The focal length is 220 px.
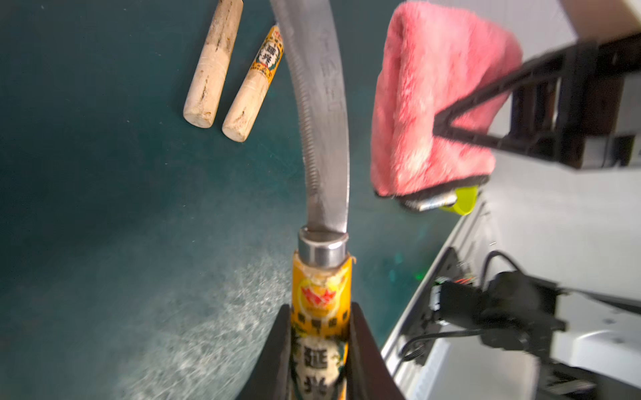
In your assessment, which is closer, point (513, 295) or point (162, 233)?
point (162, 233)

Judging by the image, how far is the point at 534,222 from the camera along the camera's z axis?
0.492 meters

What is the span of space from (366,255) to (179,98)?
0.854ft

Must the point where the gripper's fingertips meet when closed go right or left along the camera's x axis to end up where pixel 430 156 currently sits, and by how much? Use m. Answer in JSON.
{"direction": "right", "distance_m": 0.088}

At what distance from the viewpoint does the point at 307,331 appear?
0.064 metres

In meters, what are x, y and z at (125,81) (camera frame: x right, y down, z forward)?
(-0.142, -0.079, 0.165)

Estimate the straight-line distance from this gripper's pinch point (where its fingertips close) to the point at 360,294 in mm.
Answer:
210

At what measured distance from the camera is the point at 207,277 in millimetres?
187

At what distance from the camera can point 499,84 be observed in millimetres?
154

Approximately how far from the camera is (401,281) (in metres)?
0.338

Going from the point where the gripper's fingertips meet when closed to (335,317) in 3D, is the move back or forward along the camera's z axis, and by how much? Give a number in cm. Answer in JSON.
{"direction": "back", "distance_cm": 3.1}

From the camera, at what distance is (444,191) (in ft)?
0.592

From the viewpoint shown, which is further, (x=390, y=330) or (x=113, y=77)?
(x=390, y=330)

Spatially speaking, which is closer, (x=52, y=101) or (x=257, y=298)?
(x=52, y=101)

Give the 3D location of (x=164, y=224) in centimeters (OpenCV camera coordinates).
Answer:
(-11.8, 2.1, 17.2)

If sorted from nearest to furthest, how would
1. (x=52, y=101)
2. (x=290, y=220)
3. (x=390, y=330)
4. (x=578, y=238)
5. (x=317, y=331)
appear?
1. (x=317, y=331)
2. (x=52, y=101)
3. (x=290, y=220)
4. (x=390, y=330)
5. (x=578, y=238)

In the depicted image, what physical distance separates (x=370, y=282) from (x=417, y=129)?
205 millimetres

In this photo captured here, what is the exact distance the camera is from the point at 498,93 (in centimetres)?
15.6

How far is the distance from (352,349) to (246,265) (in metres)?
0.165

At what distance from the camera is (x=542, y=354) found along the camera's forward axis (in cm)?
23.0

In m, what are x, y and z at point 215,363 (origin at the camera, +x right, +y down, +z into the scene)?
(-0.085, 0.130, 0.184)

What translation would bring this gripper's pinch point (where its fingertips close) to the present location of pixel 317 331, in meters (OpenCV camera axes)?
(0.000, -0.014, -0.032)

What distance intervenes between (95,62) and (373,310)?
35.4cm

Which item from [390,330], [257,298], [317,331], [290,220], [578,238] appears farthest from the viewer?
[578,238]

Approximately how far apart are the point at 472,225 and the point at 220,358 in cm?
52.7

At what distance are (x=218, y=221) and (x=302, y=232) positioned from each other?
6.03 inches

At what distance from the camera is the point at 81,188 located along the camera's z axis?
0.483ft
